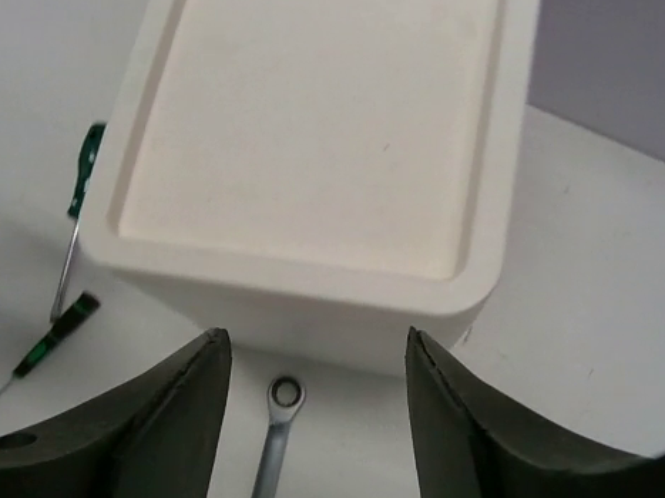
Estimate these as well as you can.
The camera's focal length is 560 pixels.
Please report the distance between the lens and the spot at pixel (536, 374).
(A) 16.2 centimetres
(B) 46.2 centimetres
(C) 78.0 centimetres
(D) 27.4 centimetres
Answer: B
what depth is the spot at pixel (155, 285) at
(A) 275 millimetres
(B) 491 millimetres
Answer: A
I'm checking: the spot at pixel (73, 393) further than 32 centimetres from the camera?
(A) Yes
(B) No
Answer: A
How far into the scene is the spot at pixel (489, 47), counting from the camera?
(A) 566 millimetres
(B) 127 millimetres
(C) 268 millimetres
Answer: C
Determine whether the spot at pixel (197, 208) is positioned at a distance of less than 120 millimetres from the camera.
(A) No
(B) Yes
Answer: A
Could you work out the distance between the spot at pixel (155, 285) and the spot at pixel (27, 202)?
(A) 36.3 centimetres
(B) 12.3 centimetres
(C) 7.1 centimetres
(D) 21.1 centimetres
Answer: A
